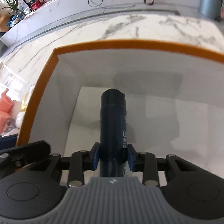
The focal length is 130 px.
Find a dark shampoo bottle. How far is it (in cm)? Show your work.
Location: (113, 124)
Opposite edges: (100, 132), (126, 132)
Size in pixels = 126 − 100 = 26 px
Actual size ≈ 2.8 cm
Depth = focal length × actual size ÷ size in pixels = 130 × 2.8 ÷ 26 = 14.0 cm
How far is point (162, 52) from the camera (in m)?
0.111
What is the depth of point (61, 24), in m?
1.219
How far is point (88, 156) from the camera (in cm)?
9.9
